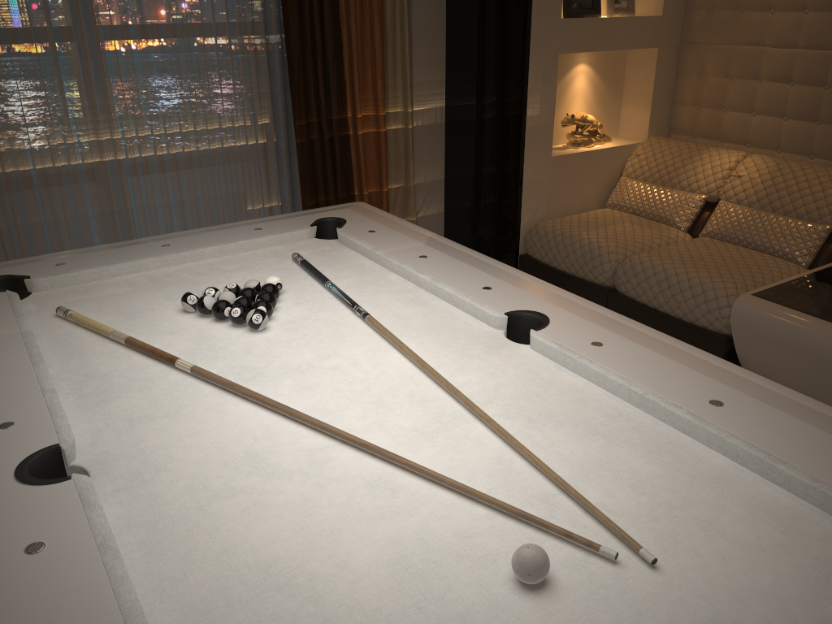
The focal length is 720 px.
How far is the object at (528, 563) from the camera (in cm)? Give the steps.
Edge pixels: (530, 543), (530, 584)
Actual size ≈ 6.1 cm
Size in the image = 584 - 543 = 41 px
Depth = focal length × actual size / size in the image = 720 × 6.1 / 41 = 107.1 cm
